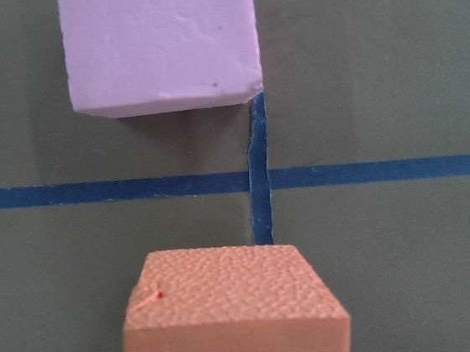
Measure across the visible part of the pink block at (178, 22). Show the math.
Real span: about 6.2 cm
Endpoints: (63, 35), (254, 14)
Span in pixels = sqrt((254 - 63)^2 + (35 - 14)^2) = 192 px
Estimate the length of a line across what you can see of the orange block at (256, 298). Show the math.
Real span: about 5.9 cm
Endpoints: (130, 298), (335, 298)
Span in pixels = 335 - 130 = 205 px
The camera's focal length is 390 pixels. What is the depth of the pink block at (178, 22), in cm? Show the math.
Depth = focal length * real span / span in pixels = 390 * 6.2 / 192 = 12.6 cm
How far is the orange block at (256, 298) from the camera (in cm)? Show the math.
Depth = focal length * real span / span in pixels = 390 * 5.9 / 205 = 11.2 cm
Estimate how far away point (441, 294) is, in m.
0.188
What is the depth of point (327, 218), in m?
0.187
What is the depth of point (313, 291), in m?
0.114
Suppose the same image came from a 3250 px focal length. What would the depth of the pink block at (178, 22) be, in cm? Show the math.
Depth = focal length * real span / span in pixels = 3250 * 6.2 / 192 = 104.9 cm
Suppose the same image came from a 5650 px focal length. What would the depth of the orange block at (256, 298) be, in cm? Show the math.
Depth = focal length * real span / span in pixels = 5650 * 5.9 / 205 = 162.6 cm
